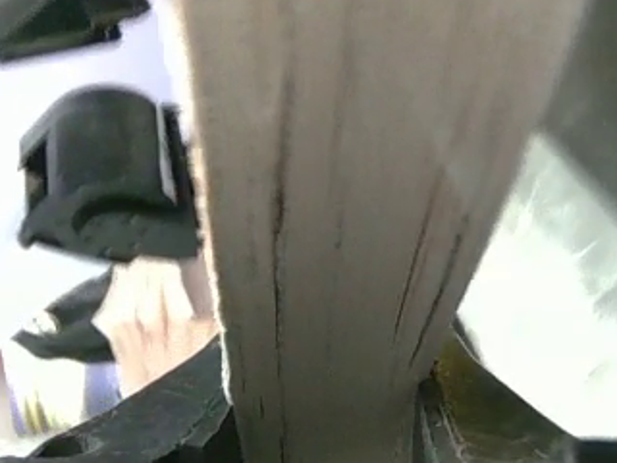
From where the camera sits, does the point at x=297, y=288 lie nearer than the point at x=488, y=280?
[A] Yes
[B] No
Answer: A
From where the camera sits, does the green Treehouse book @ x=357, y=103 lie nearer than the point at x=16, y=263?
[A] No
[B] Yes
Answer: B
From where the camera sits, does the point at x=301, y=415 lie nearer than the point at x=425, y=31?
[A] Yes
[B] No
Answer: B
